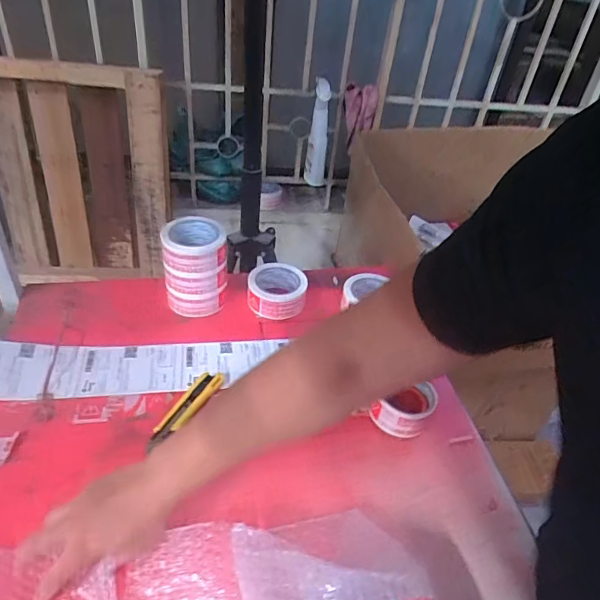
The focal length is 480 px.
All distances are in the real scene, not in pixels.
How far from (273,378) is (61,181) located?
1.019 metres

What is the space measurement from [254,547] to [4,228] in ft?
3.731

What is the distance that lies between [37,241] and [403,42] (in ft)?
3.739

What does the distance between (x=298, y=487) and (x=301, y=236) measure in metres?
0.975

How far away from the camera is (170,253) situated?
781mm

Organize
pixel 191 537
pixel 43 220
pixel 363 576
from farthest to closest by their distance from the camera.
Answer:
pixel 43 220 → pixel 191 537 → pixel 363 576

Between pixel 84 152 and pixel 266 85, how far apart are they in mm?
537

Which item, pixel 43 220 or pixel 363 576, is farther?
pixel 43 220

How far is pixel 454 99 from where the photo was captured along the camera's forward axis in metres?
1.360

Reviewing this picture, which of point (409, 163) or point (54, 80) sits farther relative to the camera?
point (409, 163)

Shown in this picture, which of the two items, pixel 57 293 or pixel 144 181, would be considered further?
pixel 144 181

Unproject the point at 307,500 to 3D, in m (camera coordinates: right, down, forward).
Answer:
(0.010, 0.257, 0.622)

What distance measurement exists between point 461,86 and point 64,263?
47.89 inches

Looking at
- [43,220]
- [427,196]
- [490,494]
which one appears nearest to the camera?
[490,494]

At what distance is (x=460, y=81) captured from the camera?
4.474ft

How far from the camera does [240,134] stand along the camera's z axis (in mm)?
1379

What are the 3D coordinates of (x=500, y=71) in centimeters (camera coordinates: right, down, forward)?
(58.4, -66.9, 141.6)

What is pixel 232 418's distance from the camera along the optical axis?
1.525ft

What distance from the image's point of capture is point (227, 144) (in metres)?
1.346

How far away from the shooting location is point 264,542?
1.660 feet

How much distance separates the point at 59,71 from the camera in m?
1.085

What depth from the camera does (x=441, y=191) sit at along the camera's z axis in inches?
55.90

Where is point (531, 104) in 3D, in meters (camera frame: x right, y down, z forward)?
(0.674, -0.570, 1.413)
